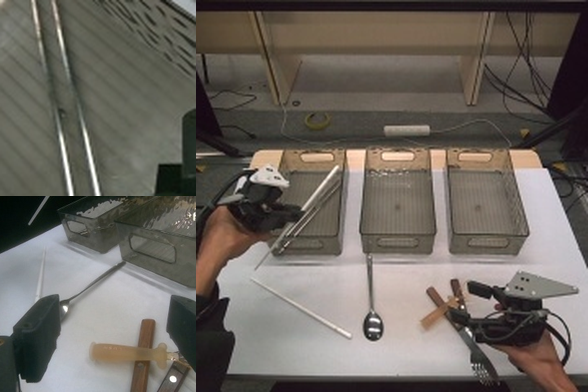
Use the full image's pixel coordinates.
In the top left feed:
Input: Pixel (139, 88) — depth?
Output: 28.6 centimetres
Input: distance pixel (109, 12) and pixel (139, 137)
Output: 9.6 centimetres
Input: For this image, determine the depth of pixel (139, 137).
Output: 27.1 centimetres
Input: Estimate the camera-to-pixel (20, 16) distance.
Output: 34.0 centimetres
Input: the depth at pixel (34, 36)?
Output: 32.8 centimetres
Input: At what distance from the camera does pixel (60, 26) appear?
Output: 32.4 centimetres
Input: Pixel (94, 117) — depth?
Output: 28.6 centimetres
